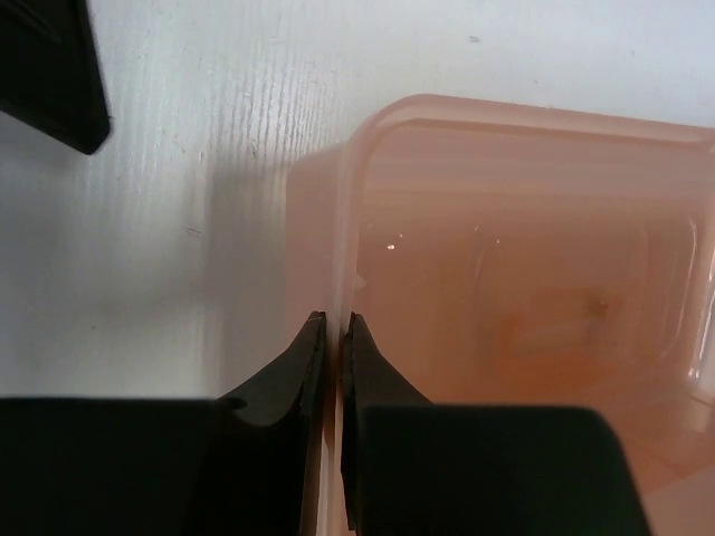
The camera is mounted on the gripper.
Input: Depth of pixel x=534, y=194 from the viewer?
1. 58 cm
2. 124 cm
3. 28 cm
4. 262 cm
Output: 3
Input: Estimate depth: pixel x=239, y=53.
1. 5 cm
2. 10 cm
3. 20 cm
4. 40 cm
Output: 3
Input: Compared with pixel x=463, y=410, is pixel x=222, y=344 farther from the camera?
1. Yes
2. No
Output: 1
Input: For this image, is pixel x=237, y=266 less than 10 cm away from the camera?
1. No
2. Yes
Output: 1
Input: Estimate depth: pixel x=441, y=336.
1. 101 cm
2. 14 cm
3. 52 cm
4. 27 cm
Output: 4
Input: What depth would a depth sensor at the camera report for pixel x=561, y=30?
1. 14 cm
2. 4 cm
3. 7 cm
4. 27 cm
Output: 4
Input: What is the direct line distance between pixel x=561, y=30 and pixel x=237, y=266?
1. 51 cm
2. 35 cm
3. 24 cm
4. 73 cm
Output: 3
